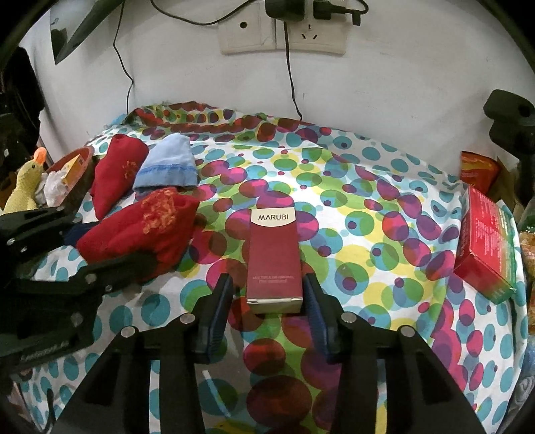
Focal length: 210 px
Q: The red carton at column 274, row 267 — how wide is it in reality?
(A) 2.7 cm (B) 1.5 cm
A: A
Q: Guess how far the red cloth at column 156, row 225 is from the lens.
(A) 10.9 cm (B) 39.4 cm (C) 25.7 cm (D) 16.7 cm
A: A
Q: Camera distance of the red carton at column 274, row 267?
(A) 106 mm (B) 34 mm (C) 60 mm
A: A
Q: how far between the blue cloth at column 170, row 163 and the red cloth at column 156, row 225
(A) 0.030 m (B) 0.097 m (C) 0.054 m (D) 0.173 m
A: B
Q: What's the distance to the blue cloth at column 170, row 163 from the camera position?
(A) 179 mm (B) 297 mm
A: A
